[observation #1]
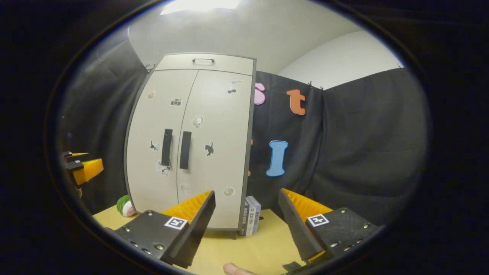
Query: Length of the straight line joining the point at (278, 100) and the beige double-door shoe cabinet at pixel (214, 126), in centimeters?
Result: Around 69.7 cm.
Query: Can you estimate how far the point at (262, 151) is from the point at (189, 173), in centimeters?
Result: They're about 59.8 cm apart.
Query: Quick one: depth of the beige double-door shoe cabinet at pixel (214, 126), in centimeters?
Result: Looks like 44.5 cm.
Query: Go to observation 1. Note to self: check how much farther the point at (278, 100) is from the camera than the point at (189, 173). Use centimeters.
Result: 49.6 cm.
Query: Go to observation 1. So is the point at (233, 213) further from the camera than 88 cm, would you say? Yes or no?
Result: No.
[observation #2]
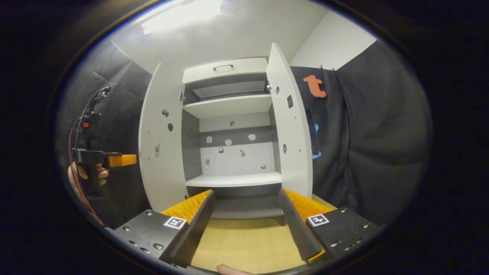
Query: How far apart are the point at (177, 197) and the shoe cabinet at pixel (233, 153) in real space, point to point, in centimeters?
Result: About 48.3 cm, straight-line.
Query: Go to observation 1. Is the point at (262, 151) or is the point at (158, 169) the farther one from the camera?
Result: The point at (262, 151) is further.
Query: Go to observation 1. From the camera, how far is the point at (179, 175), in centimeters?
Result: Looks like 42.3 cm.
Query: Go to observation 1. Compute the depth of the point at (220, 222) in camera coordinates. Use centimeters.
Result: Roughly 43.8 cm.
